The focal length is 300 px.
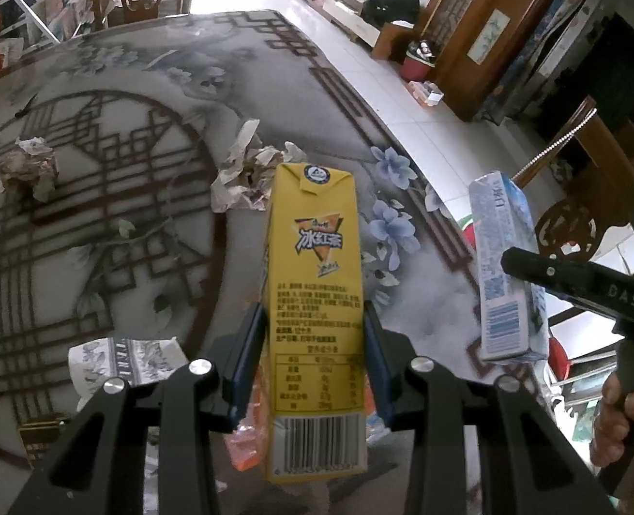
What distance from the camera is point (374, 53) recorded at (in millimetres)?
2052

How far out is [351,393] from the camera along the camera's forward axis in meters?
0.101

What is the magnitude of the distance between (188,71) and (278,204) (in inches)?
13.44

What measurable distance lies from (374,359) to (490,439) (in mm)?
46

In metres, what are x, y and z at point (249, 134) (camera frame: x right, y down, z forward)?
(-0.047, -0.086, 0.194)

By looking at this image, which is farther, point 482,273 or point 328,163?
point 328,163

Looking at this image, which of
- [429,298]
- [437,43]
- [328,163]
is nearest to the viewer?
[429,298]

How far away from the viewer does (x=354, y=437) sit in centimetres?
9.6

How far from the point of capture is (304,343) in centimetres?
10.1

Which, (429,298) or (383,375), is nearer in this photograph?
(383,375)

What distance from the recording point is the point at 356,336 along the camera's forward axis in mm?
108

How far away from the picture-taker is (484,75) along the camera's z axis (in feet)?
5.408

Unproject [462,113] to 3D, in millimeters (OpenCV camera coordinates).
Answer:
(1171, -1115, 1964)

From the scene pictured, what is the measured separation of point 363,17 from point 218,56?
242.6cm

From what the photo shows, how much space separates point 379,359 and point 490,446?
45 millimetres

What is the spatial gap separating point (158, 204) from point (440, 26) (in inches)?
102.35

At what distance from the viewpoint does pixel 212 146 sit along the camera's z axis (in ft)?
0.898

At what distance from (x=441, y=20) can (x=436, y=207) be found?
7.996 feet

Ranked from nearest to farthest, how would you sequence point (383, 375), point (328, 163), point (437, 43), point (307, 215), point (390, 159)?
point (383, 375) < point (307, 215) < point (328, 163) < point (390, 159) < point (437, 43)

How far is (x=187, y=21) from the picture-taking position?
0.392 meters

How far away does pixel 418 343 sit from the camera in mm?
243

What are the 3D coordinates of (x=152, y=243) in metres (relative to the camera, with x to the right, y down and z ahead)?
(-0.133, -0.009, 0.216)

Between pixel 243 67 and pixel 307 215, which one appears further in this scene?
pixel 243 67
